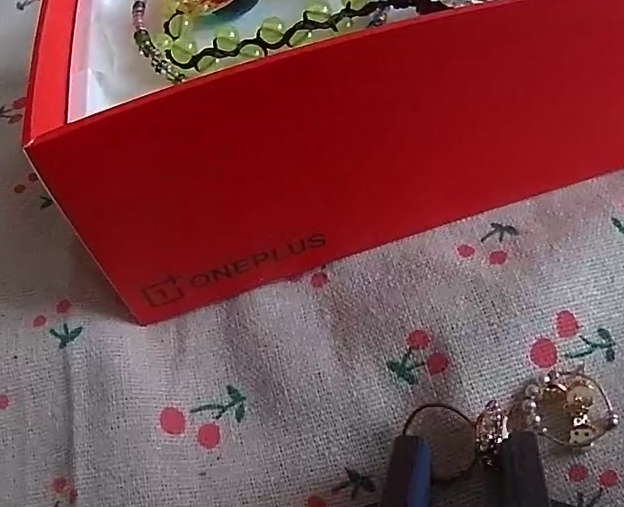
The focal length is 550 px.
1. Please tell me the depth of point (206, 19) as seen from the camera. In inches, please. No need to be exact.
6
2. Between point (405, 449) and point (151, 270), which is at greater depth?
point (151, 270)
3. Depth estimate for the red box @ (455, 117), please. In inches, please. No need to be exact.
5
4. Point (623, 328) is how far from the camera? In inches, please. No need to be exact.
5
